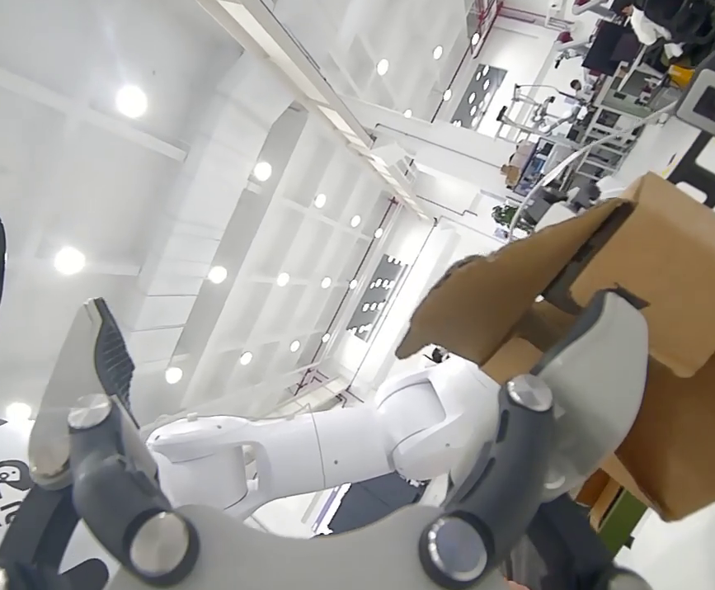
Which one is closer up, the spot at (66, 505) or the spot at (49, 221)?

the spot at (66, 505)

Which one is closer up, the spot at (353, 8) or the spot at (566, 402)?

the spot at (566, 402)

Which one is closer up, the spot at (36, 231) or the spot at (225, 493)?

the spot at (225, 493)

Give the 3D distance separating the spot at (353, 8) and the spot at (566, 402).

roughly 5.36 m

